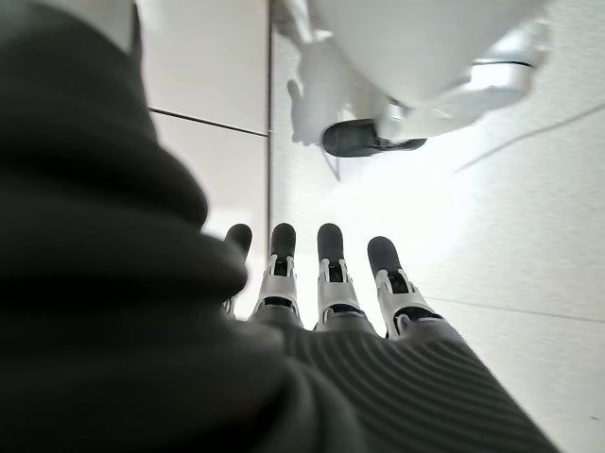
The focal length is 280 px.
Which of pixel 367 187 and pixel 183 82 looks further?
pixel 367 187

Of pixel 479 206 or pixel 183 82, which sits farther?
pixel 479 206

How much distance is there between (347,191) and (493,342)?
0.404 meters

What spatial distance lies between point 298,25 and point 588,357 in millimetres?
793

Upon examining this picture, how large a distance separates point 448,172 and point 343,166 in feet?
0.627

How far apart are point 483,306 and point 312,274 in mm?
336

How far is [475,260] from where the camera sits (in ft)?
1.741

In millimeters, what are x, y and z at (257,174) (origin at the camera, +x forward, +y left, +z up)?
(491, 37, 98)

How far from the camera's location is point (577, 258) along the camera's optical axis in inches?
18.00

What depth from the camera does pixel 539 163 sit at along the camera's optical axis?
0.464m

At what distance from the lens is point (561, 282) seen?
473 millimetres

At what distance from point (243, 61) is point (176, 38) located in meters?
0.129

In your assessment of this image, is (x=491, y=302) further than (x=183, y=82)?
Yes

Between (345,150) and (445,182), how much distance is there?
197mm

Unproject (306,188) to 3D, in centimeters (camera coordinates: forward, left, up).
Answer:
(60.4, -6.0, 9.0)

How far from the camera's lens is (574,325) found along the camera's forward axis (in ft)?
1.540

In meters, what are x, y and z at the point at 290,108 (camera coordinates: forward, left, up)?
(0.574, -0.024, 0.250)

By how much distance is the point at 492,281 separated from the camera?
52.3 cm

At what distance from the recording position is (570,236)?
0.458m

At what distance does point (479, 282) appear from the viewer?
53.3 cm

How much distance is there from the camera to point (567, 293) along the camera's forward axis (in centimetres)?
46.9
